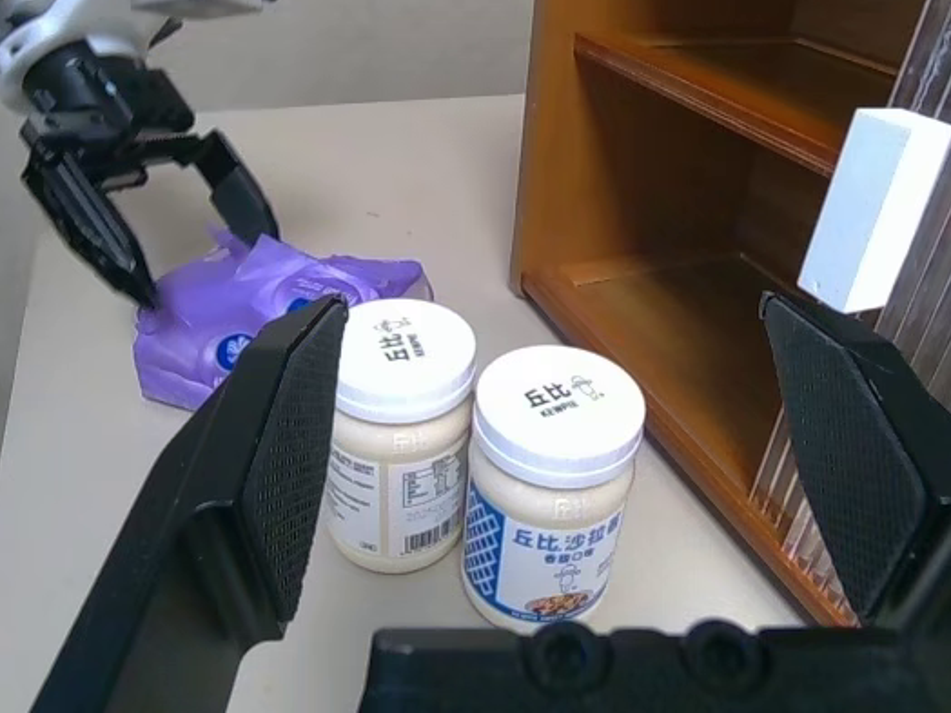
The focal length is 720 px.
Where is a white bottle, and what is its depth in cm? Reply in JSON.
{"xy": [396, 468], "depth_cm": 23.8}
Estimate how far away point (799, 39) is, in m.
0.40
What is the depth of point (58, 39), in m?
0.30
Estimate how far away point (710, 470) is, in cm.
29.2
